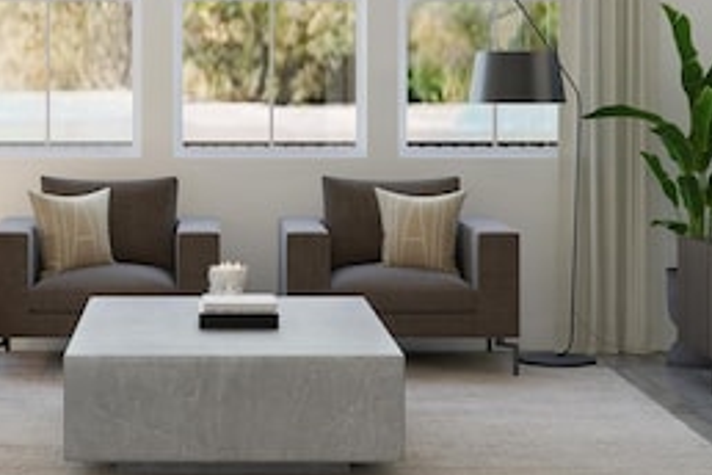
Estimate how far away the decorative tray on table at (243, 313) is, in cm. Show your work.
Opposite edges: (198, 311), (279, 312)
Real size ≈ 31.6 cm
Size in pixels = sqrt((279 - 198)^2 + (312 - 311)^2) = 81 px
Focal length ≈ 1680 px
Distance from the camera = focal length * real size / size in pixels = 1680 * 31.6 / 81 = 655.4 cm
